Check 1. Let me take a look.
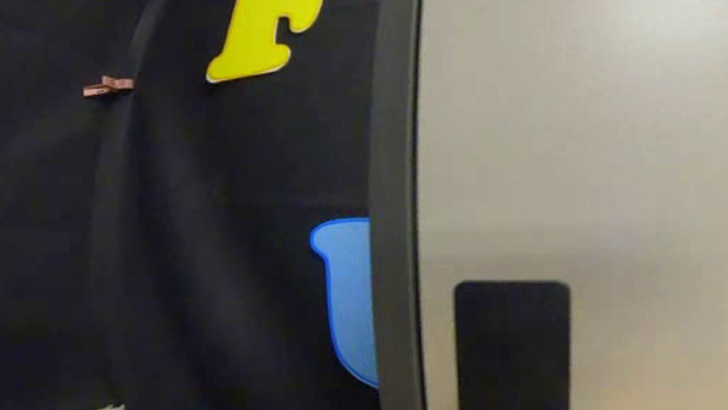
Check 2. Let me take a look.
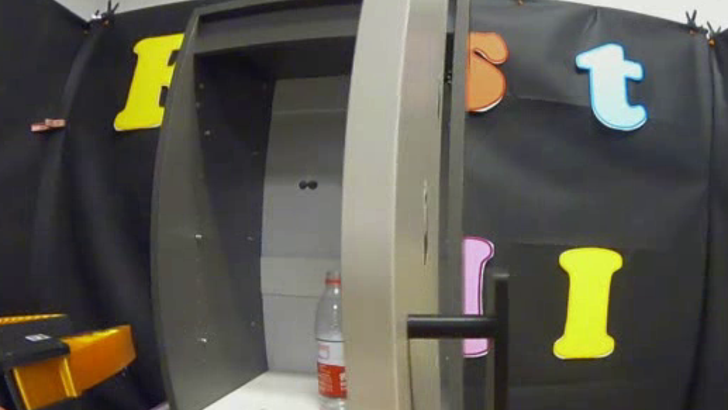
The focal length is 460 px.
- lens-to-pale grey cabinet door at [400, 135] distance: 124 millimeters
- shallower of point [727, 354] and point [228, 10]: Point [228, 10]
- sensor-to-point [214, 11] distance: 450 millimeters
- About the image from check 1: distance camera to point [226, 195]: 731 millimeters
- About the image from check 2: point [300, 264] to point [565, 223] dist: 643 millimeters
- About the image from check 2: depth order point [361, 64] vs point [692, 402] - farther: Point [692, 402]
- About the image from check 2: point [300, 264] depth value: 605 millimeters
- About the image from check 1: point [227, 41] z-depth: 753 millimeters
